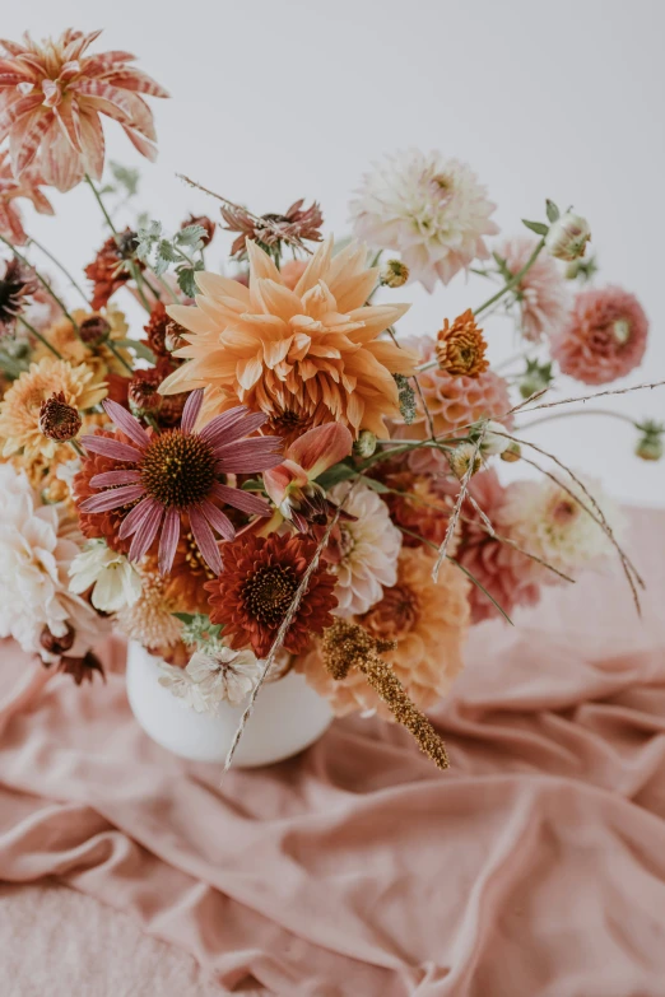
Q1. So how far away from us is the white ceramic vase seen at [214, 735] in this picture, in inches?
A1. 41 in

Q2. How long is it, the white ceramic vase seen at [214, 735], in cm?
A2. 15 cm

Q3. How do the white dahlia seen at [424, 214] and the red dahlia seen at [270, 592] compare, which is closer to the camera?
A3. the red dahlia

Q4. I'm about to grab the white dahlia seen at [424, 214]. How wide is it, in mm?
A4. 97 mm

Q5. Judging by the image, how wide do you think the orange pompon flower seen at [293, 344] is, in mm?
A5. 141 mm

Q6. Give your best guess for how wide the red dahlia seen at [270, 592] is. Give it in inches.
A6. 3 in

